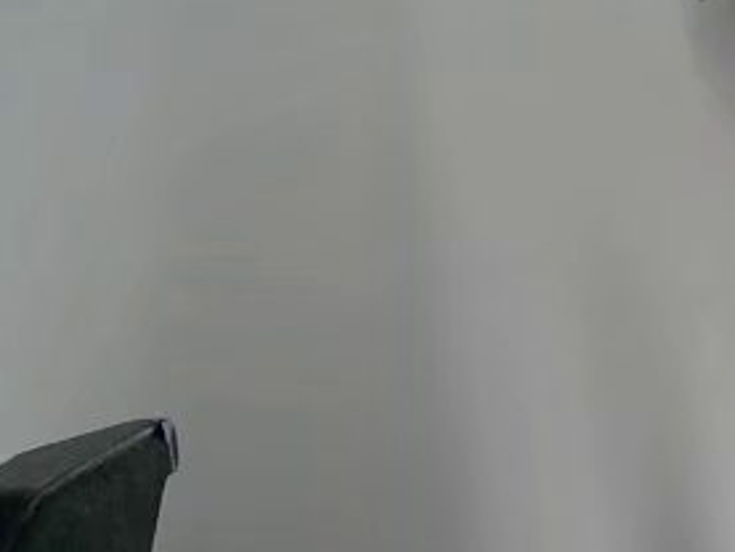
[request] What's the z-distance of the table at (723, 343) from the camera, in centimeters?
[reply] Roughly 19.1 centimeters.
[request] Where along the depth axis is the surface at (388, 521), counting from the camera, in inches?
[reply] Roughly 7.2 inches.
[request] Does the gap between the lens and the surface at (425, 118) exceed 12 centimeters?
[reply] Yes.
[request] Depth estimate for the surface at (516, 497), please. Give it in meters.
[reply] Roughly 0.183 meters.
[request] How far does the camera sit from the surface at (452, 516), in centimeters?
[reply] Roughly 18.3 centimeters.
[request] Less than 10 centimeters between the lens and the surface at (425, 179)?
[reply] No.
